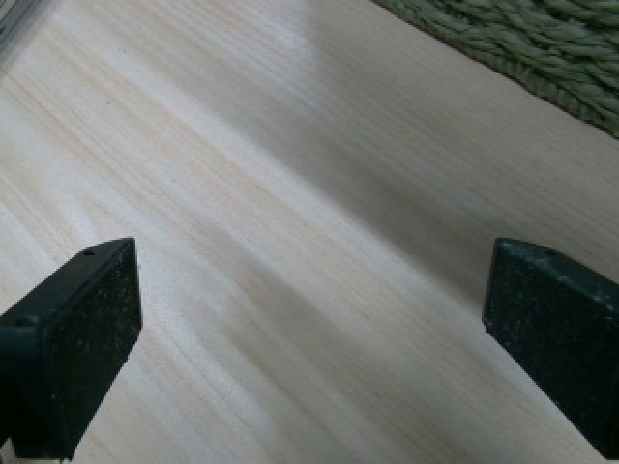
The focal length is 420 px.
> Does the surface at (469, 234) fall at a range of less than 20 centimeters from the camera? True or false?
true
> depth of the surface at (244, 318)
About 13 centimeters.
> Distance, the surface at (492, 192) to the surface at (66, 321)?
Roughly 11 centimeters in a straight line.
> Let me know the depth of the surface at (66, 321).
Roughly 6 centimeters from the viewpoint.
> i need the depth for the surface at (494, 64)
Roughly 13 centimeters from the viewpoint.
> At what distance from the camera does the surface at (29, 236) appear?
Roughly 14 centimeters from the viewpoint.
